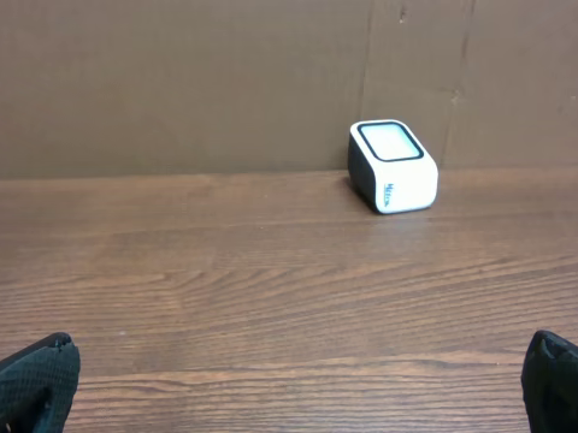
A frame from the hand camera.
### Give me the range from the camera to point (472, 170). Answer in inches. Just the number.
25.4

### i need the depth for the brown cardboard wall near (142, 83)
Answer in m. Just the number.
0.553

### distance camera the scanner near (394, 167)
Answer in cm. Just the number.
48.7

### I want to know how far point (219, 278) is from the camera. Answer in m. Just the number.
0.392

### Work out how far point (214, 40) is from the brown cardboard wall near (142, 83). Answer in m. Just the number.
0.120

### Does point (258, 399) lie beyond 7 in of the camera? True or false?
True.

